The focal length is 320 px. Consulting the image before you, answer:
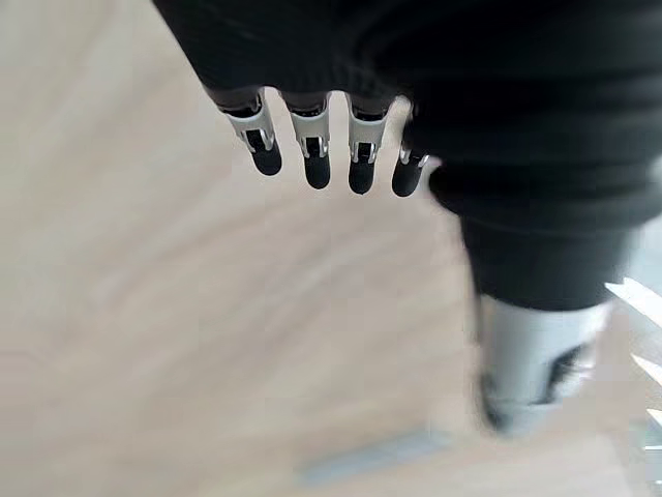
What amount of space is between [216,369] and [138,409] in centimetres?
16.4

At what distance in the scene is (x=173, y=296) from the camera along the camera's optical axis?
1.463 feet

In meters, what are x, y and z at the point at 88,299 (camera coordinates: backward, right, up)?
(-0.455, -0.348, -0.047)

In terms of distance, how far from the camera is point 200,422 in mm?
511

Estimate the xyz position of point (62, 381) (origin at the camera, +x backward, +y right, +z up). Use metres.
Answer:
(-0.513, -0.435, -0.183)

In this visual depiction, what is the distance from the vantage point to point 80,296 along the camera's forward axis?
1.495 feet

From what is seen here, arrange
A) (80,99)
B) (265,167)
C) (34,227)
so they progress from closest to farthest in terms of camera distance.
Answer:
1. (265,167)
2. (80,99)
3. (34,227)

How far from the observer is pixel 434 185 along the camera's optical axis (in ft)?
0.21

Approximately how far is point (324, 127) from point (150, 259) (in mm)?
364

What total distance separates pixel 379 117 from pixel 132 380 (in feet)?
1.79

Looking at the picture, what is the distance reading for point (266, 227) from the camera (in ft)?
1.32

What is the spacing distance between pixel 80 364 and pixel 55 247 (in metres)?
0.19

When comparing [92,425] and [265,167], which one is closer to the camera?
[265,167]

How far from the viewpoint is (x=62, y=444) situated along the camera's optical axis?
0.56 metres

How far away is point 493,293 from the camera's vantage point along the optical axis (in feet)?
0.21

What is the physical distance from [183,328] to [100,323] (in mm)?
123

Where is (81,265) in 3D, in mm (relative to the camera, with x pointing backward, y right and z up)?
(-436, -343, 1)

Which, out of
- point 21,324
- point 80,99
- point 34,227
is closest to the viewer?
point 80,99

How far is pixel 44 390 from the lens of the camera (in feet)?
1.72

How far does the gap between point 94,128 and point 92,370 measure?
359mm

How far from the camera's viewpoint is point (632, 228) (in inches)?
1.96

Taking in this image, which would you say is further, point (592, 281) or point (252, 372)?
point (252, 372)

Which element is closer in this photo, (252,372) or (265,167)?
(265,167)
